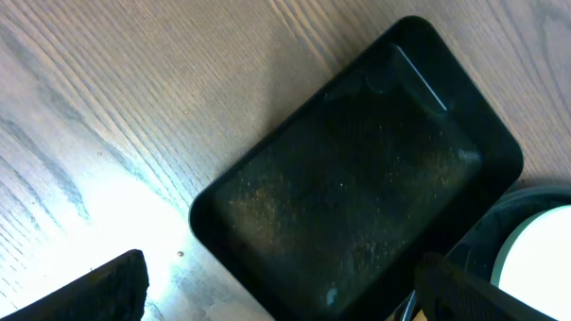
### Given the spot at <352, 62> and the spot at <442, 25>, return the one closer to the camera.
The spot at <352, 62>.

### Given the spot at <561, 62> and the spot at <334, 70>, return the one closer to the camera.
The spot at <334, 70>.

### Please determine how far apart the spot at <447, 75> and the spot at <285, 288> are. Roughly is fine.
~25 centimetres.

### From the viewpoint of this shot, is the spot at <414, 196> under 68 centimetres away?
Yes.

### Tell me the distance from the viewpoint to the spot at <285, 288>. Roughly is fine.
~29 centimetres.

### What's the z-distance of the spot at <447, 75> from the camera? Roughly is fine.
~29 centimetres.

